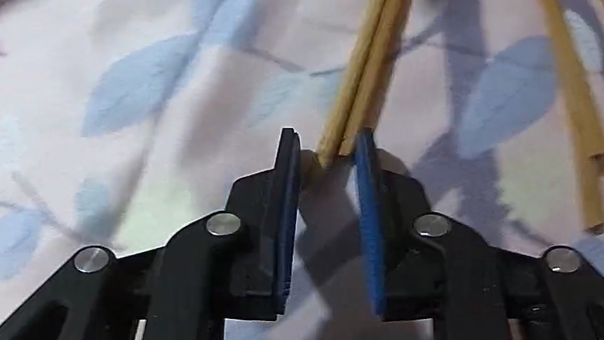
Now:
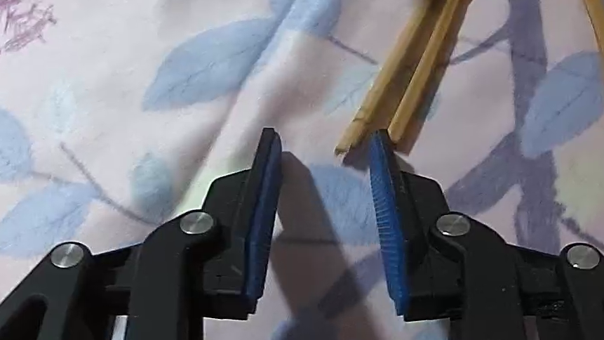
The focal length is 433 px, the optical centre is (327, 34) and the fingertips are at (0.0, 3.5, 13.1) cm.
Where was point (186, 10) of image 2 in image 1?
[114, 35]
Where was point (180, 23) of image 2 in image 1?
[109, 48]
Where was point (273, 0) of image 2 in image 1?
[194, 15]
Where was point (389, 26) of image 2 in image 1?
[313, 30]
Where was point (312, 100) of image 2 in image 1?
[235, 114]
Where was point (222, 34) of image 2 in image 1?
[146, 55]
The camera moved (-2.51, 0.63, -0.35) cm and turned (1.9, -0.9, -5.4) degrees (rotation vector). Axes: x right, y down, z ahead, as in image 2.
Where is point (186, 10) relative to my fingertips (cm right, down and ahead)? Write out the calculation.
In image 1: (114, 35)
Lens distortion: too large to triangulate
Depth ≈ 15.6 cm
Right of the camera ≈ -5.3 cm
Down from the camera ≈ -0.9 cm
Offset = (right, down, depth) − fingertips = (-5.3, -0.9, 15.6) − (0.0, 3.5, 13.1) = (-5.3, -4.4, 2.5) cm
Would closing now pinch that exact spot? no
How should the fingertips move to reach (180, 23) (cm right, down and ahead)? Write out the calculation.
In image 1: (109, 48)
Lens distortion: too large to triangulate
Depth ≈ 15.3 cm
Right of the camera ≈ -5.4 cm
Down from the camera ≈ -0.4 cm
Offset = (right, down, depth) − fingertips = (-5.4, -0.4, 15.3) − (0.0, 3.5, 13.1) = (-5.4, -3.9, 2.2) cm
Would closing now pinch that exact spot? no
